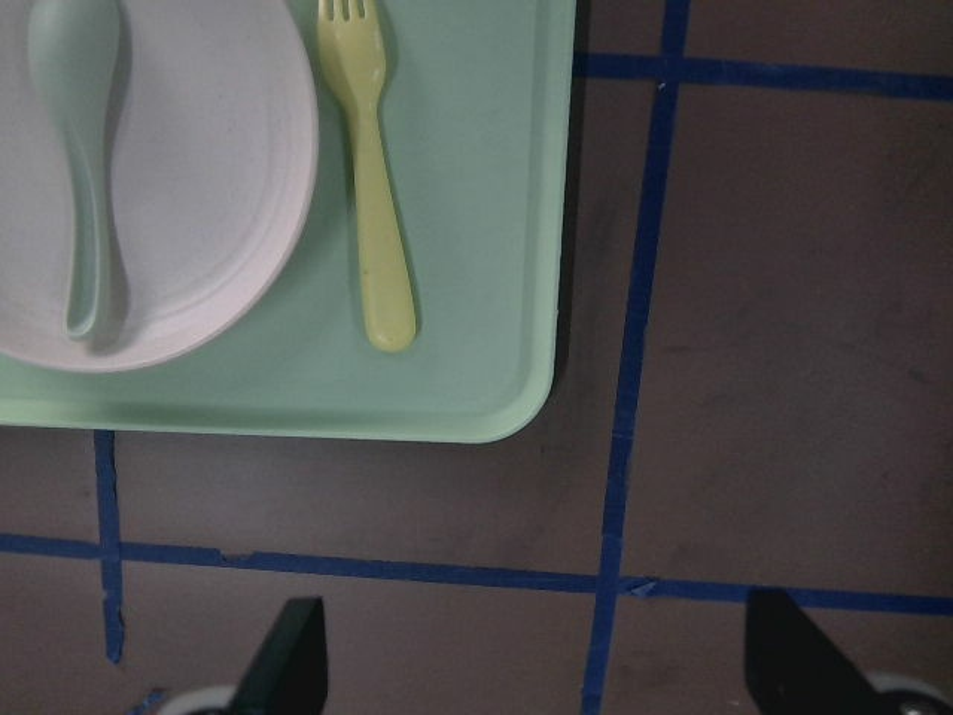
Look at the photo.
alignment move for the plate @ (213, 122)? Use a full sentence. -> Depth aside, aligning with the plate @ (213, 122) needs a move of 4.8 inches left and 5.6 inches up.
Is the plate @ (213, 122) beyond where the jaws end up after a 4 inches advance along their pointing direction? Answer yes or no. -> Yes.
